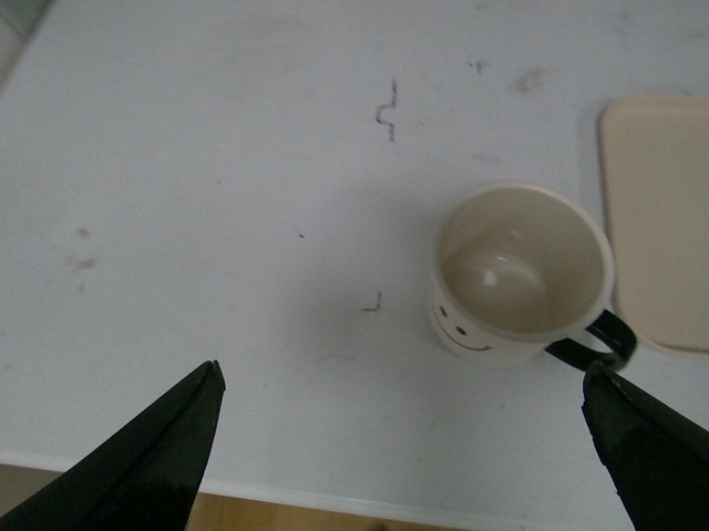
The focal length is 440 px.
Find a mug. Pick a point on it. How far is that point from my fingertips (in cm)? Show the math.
Where the fingertips would meet: pixel (392, 365), depth ≈ 10.2 cm
Mug: pixel (523, 259), depth ≈ 31.3 cm
Forward = object depth - fingertip depth = 31.3 - 10.2 = 21.1 cm
Right of the fingertips ≈ 11.1 cm
Down from the fingertips ≈ -3.0 cm
Total distance = √(forward² + right² + down²) = √(21.1² + 11.1² + (-3.0)²) = 24.0 cm
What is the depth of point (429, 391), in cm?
28.7
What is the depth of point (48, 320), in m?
0.328
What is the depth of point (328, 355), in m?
0.303
